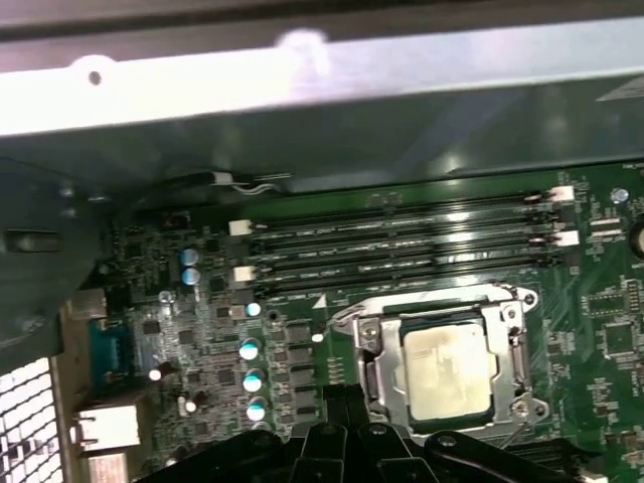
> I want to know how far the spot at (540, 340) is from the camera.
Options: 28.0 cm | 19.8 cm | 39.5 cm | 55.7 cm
19.8 cm
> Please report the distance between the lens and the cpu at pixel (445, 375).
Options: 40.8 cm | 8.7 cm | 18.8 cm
18.8 cm
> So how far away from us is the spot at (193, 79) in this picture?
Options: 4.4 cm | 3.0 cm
4.4 cm
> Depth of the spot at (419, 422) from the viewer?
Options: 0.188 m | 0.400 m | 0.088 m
0.188 m
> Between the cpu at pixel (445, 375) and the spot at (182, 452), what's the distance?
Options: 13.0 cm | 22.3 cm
13.0 cm
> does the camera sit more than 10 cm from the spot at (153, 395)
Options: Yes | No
Yes
